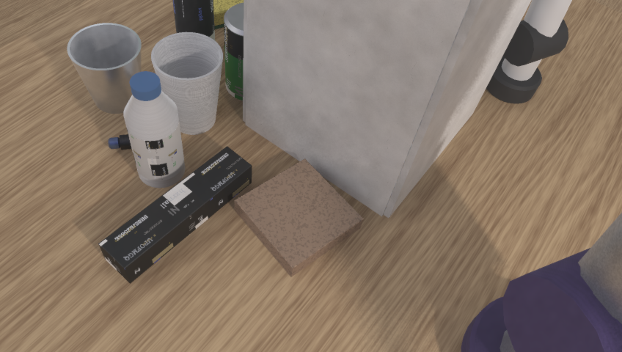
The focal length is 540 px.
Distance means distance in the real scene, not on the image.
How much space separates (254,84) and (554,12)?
0.398 m

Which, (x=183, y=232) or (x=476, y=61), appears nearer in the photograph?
(x=476, y=61)

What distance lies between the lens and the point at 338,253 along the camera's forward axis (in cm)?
62.7

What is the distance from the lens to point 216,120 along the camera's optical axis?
725mm

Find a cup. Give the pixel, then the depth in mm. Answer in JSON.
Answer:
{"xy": [188, 64], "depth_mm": 689}

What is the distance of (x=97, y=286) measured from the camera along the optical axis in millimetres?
572

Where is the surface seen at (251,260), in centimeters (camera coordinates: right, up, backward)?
(-6.8, -9.6, -60.9)

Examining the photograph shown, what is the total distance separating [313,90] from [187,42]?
186 millimetres

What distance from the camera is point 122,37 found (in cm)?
69.3

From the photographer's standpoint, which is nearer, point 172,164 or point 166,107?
point 166,107

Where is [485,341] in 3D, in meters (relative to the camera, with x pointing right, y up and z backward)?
(0.177, -0.168, -0.546)

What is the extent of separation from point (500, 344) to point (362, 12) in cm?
35.5

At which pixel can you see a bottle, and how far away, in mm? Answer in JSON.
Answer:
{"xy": [154, 132], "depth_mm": 571}

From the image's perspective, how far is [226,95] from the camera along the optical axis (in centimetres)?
75.4

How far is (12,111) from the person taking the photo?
0.697m

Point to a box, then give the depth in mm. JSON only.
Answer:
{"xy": [298, 216], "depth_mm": 623}

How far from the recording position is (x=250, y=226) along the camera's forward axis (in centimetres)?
62.8

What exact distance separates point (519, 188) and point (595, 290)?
1.092ft

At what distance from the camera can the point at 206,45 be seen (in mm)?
663

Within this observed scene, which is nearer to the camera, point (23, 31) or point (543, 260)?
point (543, 260)
